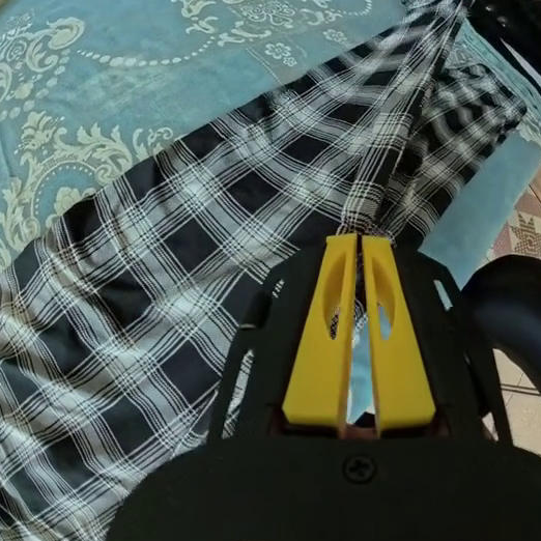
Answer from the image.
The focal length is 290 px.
Prompt: How far away from the viewer does the surface at (191, 431) sit?
(a) 23.5 centimetres
(b) 47.5 centimetres
(c) 11.6 centimetres
(d) 5.7 centimetres
Response: a

Prompt: Find the distance between the surface at (229, 237) and the surface at (114, 377).
(a) 16.7 centimetres
(b) 66.9 centimetres
(c) 42.1 centimetres
(d) 26.5 centimetres
Response: a

Prompt: Depth of the surface at (521, 318) minus depth of the surface at (114, 377)?
(a) 4.6 centimetres
(b) 6.6 centimetres
Response: b

